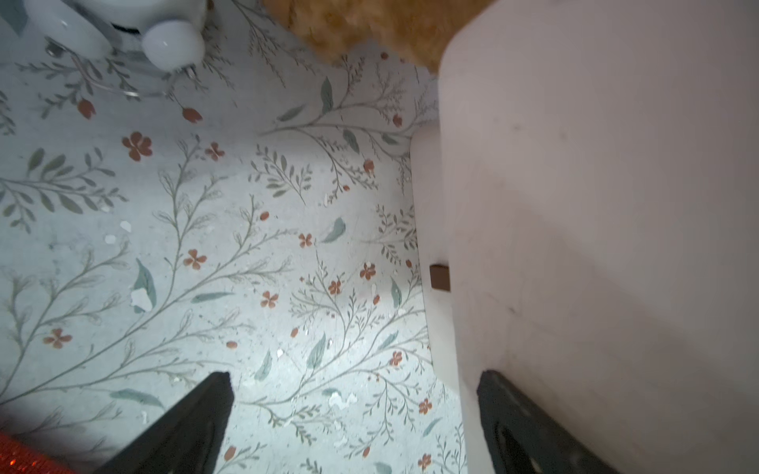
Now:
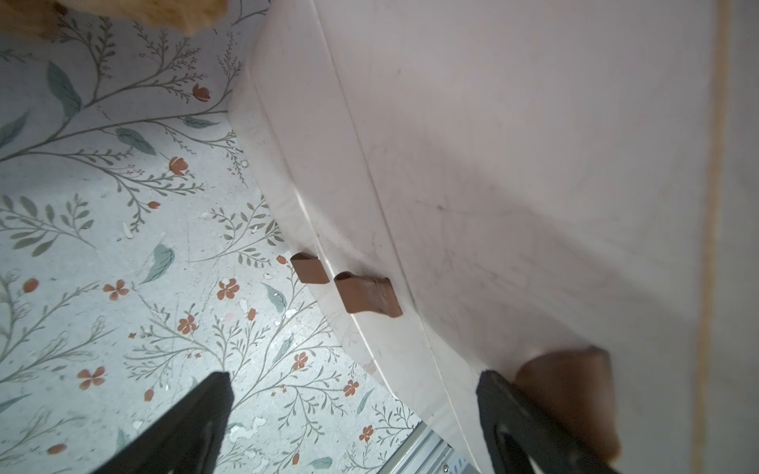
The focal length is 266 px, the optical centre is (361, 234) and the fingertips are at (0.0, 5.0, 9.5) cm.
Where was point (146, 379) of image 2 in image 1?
[297, 318]
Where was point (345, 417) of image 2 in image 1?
[413, 434]
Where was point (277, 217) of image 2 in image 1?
[417, 227]
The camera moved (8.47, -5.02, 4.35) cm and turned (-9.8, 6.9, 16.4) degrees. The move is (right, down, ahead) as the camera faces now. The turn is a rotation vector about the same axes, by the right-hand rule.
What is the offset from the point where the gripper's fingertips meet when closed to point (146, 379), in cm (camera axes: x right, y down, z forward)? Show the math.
In image 1: (297, 318)
Lens distortion: small
With the camera's turn undone = (297, 318) rotated by (9.8, -6.9, -16.4) degrees = (286, 291)
Disparity in x = 286 - 146 = 140 px
Pixels from centre = 286 - 361 = -75 px
Depth = (focal length * move right - pixels from centre * move ahead) / disparity = (266 * 8.47 - (-75) * 4.35) / 140 = (2253.02 - (-326.25)) / 140 = 2579.27 / 140 = 18.4 cm
Right of the camera ≈ -14.9 cm
Down from the camera ≈ 9.4 cm
Offset = (right, down, depth) - fingertips = (-14.9, 9.4, 18.4) - (0.0, 5.0, 9.5) = (-14.9, 4.4, 8.9) cm
Would closing now pinch that exact spot? no
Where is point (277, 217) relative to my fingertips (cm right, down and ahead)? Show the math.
In image 1: (417, 227)
Lens distortion: small
With the camera's turn undone = (417, 227) rotated by (9.8, -6.9, -16.4) degrees = (375, 171)
Disparity in x = 375 - 277 = 98 px
Pixels from centre = 375 - 361 = 14 px
Depth = (focal length * move right - pixels from centre * move ahead) / disparity = (266 * 8.47 - 14 * 4.35) / 98 = (2253.02 - 60.9) / 98 = 2192.12 / 98 = 22.4 cm
Right of the camera = (x - centre x) * depth / focal length = (277 - 361) * 22.4 / 266 = -7.1 cm
Down from the camera = (y - centre y) * depth / focal length = (217 - 234) * 22.4 / 266 = -1.4 cm
Offset = (right, down, depth) - fingertips = (-7.1, -1.4, 22.4) - (0.0, 5.0, 9.5) = (-7.1, -6.4, 12.9) cm
Would closing now pinch that exact spot? no
